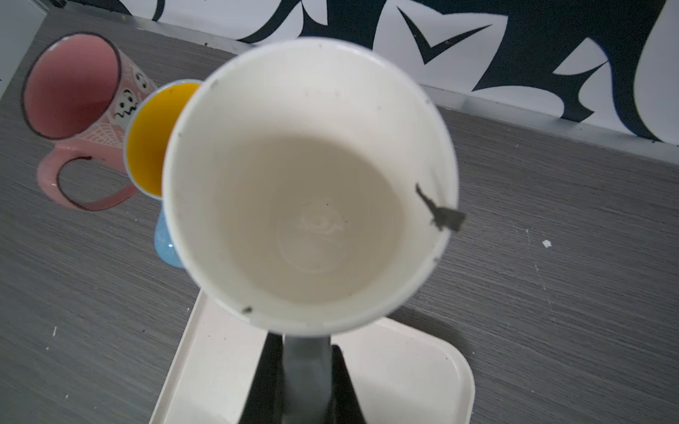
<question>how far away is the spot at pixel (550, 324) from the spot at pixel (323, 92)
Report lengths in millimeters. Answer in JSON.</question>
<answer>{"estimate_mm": 287}</answer>
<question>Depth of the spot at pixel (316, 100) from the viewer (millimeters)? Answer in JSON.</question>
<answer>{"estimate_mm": 78}</answer>
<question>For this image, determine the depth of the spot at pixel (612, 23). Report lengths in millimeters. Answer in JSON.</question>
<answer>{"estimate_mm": 211}</answer>
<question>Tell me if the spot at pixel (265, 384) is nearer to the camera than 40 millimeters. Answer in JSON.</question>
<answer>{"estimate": false}</answer>
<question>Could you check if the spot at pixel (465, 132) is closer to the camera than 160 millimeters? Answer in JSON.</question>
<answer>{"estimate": false}</answer>
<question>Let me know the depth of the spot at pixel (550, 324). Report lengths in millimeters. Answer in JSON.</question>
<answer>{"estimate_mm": 240}</answer>
